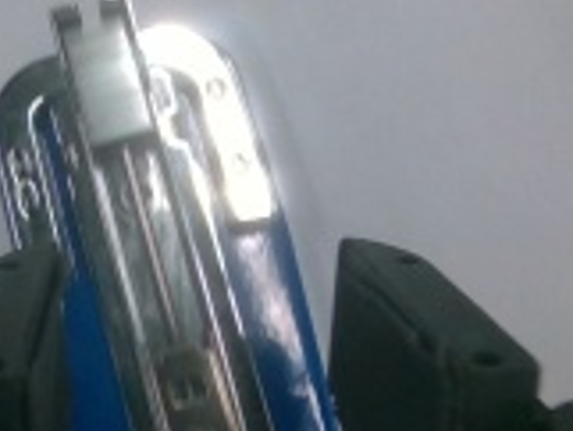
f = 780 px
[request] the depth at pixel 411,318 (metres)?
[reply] Close to 0.084 m.
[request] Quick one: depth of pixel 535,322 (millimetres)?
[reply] The camera is 170 mm from pixel 535,322.
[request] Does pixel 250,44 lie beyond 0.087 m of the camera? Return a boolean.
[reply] true
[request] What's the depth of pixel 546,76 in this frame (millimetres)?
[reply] It's roughly 185 mm from the lens.
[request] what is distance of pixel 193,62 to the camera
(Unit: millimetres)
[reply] 162 mm, roughly.
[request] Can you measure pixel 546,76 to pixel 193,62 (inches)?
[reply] My estimate is 3.1 in.
